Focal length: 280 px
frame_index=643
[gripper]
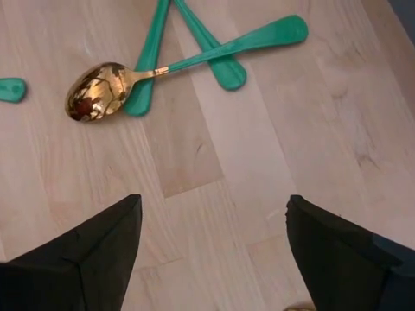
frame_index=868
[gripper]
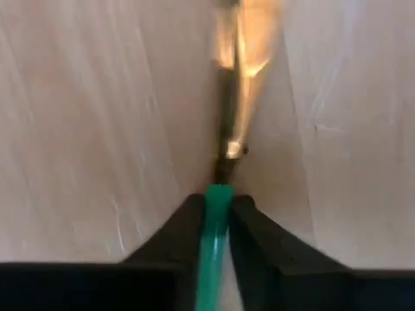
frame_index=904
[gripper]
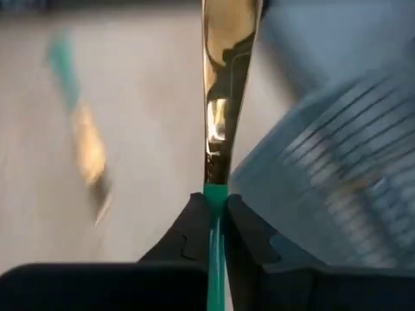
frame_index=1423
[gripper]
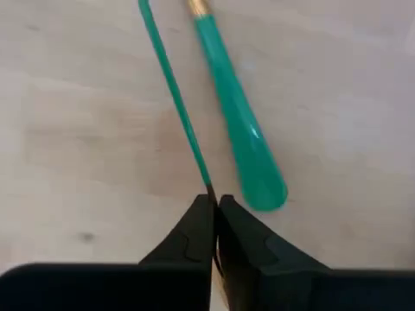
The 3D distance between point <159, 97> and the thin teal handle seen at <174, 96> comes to 0.3 inches.
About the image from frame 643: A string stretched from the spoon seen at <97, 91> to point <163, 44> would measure 2.6 inches.
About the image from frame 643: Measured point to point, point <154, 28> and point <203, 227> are 6.4 inches apart.
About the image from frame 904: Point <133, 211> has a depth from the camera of 11.0 inches.
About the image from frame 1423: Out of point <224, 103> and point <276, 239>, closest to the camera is point <276, 239>.
